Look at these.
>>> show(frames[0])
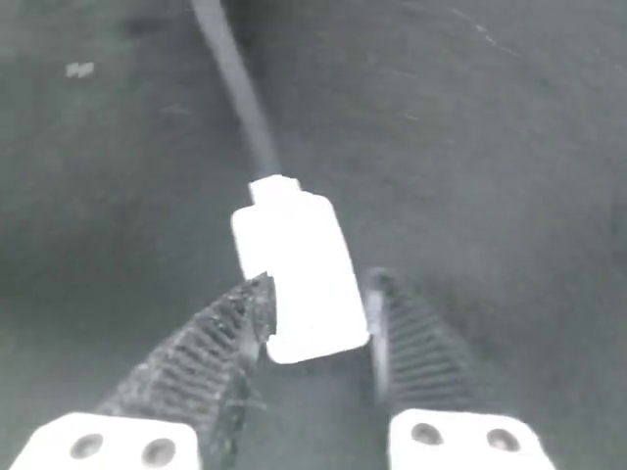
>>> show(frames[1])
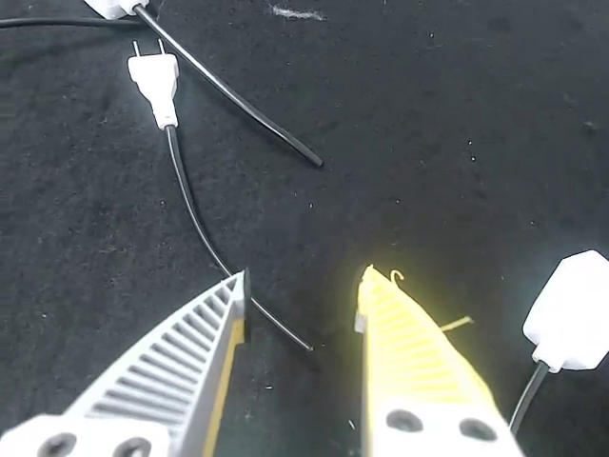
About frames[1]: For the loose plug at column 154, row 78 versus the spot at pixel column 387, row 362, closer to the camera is the spot at pixel column 387, row 362.
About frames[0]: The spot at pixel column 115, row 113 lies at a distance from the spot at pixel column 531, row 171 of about 145 millimeters.
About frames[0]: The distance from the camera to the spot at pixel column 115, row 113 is 151 millimeters.
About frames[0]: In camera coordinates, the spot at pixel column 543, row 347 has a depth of 160 millimeters.
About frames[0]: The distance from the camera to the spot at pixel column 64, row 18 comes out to 148 millimeters.
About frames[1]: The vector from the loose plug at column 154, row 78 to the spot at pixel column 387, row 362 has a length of 178 millimeters.
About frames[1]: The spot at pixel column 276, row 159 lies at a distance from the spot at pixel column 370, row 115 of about 60 millimeters.
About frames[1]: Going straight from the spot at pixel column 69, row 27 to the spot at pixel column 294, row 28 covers 121 millimeters.
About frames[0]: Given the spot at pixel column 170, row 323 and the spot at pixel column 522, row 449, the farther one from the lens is the spot at pixel column 170, row 323.
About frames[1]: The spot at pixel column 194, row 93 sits 223 millimeters from the camera.
